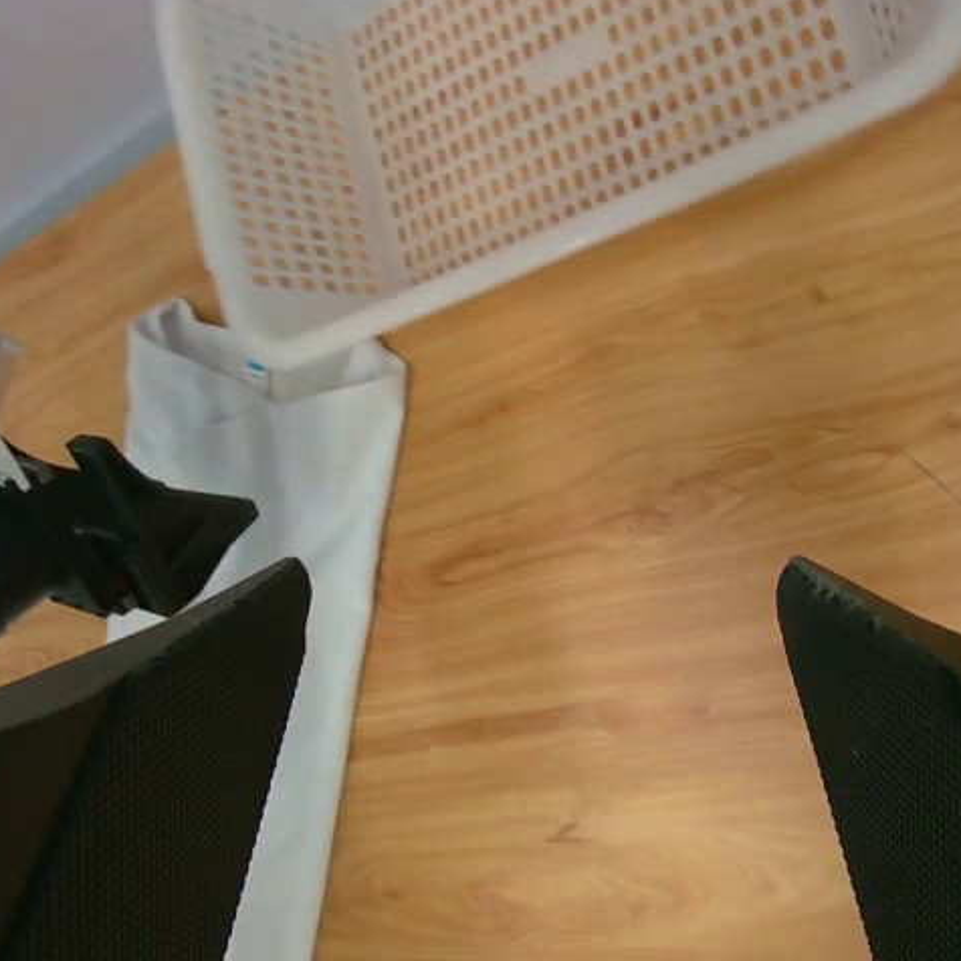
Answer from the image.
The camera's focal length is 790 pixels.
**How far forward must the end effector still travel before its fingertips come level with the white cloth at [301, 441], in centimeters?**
26.1 centimeters

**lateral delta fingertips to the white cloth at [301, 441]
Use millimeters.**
left: 159 millimeters

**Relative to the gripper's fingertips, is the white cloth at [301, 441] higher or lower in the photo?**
higher

